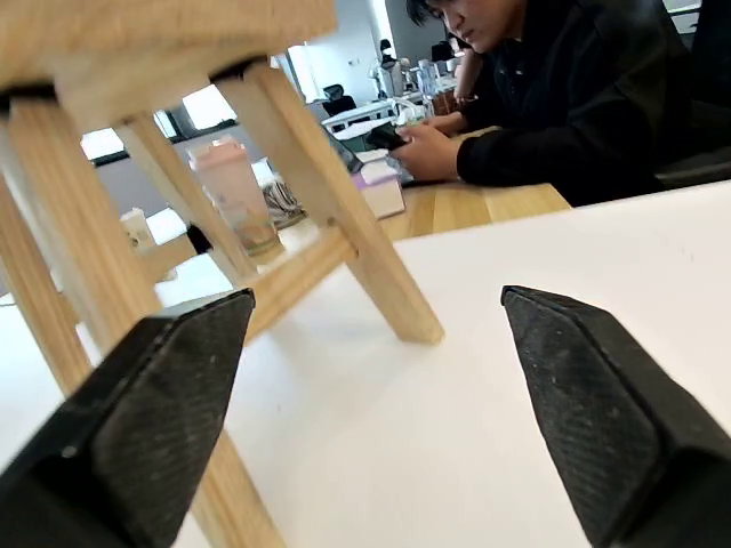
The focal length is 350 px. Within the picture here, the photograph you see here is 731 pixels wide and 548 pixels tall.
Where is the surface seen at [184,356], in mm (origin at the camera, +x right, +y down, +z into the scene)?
(-36, 13, 67)

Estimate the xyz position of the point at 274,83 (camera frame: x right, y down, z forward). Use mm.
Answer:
(-55, -116, 198)

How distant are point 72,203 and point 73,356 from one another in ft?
0.41

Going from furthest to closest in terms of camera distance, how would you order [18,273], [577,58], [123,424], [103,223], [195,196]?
[577,58] > [195,196] > [18,273] > [103,223] > [123,424]

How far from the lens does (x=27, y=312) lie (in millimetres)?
195

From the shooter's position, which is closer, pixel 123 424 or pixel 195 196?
pixel 123 424

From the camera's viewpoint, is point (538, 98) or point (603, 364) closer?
point (603, 364)

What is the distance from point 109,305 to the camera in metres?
0.13

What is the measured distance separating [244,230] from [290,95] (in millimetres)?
404

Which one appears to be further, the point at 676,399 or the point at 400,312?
the point at 400,312

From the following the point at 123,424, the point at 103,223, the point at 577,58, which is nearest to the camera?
the point at 123,424

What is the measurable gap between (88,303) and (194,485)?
9.6 cm

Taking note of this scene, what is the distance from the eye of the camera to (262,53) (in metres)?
0.19

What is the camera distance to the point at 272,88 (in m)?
0.20

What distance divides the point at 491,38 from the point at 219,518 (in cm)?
90.9

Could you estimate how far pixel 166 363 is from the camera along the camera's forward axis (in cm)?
6.2

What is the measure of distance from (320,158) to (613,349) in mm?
190

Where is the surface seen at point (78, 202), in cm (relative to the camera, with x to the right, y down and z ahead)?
(-10.9, -3.1, 12.8)

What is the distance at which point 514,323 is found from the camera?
97 millimetres

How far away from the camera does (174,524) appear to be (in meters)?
0.07

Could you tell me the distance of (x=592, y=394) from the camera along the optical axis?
0.205ft

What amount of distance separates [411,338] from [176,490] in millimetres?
213

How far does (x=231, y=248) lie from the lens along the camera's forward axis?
0.33m
